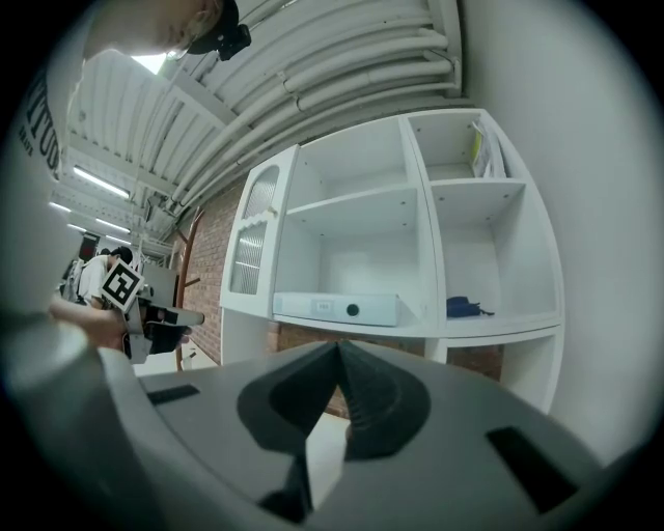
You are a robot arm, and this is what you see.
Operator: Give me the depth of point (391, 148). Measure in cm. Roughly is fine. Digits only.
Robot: 50
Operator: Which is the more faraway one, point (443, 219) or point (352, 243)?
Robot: point (352, 243)
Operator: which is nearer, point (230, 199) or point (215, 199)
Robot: point (230, 199)
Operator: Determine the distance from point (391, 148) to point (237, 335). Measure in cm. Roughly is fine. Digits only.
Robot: 96
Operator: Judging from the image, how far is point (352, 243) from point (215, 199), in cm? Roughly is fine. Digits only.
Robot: 208
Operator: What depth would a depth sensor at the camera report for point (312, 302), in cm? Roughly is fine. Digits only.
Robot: 35
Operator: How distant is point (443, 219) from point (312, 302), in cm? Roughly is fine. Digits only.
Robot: 45
